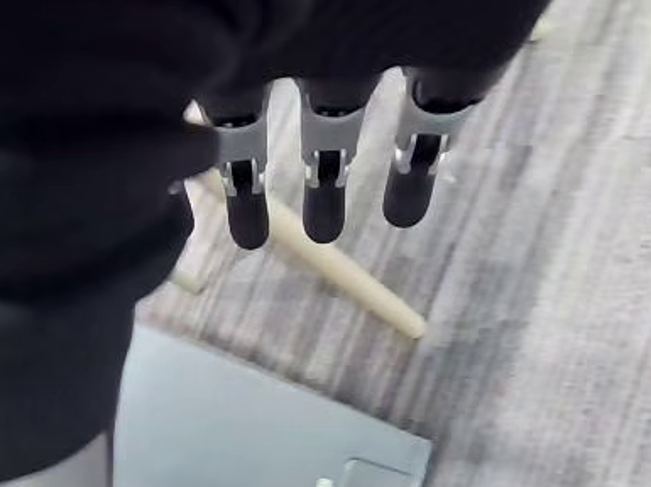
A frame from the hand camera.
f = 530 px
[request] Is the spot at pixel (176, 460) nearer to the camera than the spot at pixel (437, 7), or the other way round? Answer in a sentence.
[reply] Measured from the camera, the closer of the spot at pixel (437, 7) and the spot at pixel (176, 460) is the spot at pixel (437, 7).
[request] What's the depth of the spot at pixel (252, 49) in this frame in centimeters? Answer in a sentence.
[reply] Along the camera's viewing axis, the spot at pixel (252, 49) is 7.5 cm out.
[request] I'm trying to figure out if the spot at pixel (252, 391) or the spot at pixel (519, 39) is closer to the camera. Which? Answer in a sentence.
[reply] Of the spot at pixel (252, 391) and the spot at pixel (519, 39), the one in front from the camera's view is the spot at pixel (519, 39).
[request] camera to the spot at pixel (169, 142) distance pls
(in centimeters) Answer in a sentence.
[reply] As far as I can tell, the spot at pixel (169, 142) is 6.0 cm from the camera.
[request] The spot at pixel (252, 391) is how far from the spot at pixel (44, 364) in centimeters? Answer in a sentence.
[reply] The distance from the spot at pixel (44, 364) to the spot at pixel (252, 391) is 24.8 cm.
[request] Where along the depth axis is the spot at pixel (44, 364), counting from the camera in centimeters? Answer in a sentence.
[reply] From the viewpoint of this photo, the spot at pixel (44, 364) is 5.5 cm away.
